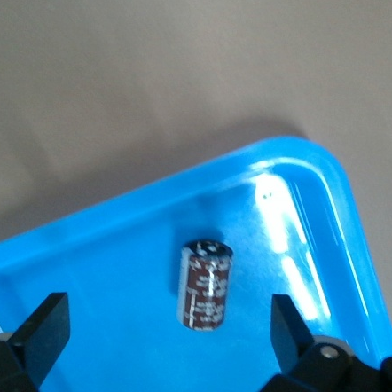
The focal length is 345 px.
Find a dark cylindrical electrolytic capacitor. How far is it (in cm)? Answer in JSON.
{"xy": [206, 285], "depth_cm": 19.4}
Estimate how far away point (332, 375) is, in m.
0.094
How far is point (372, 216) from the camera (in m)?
0.217
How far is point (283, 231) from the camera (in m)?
0.216
